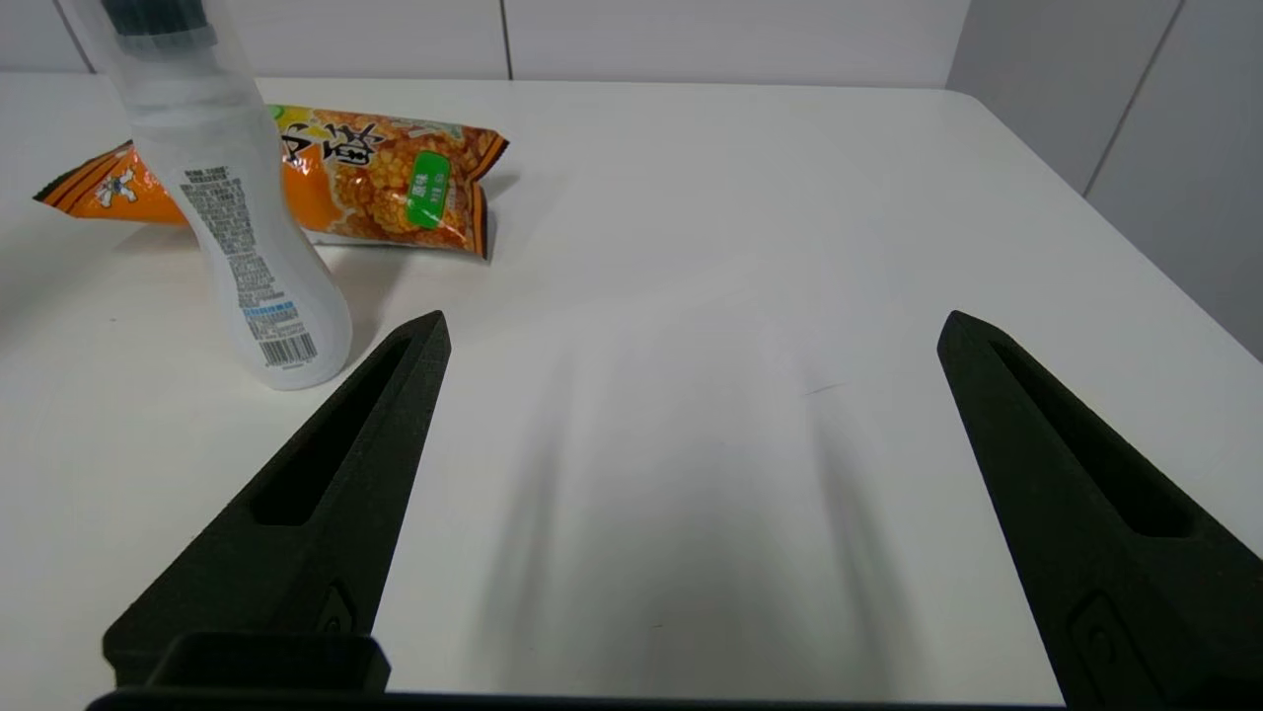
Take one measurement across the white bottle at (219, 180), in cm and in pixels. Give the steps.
Physical span: about 3.9 cm
Endpoints: (175, 201), (281, 152)
Span in the image = sqrt((281 - 175)^2 + (201 - 152)^2) = 117 px
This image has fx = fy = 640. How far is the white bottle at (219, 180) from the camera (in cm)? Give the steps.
Depth = focal length * physical span / span in the image = 640 * 3.9 / 117 = 21.3 cm
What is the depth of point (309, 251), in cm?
26.2
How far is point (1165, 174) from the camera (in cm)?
45.9
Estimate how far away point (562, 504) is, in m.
0.25
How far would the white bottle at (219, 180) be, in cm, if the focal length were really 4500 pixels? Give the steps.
Depth = focal length * physical span / span in the image = 4500 * 3.9 / 117 = 150.0 cm
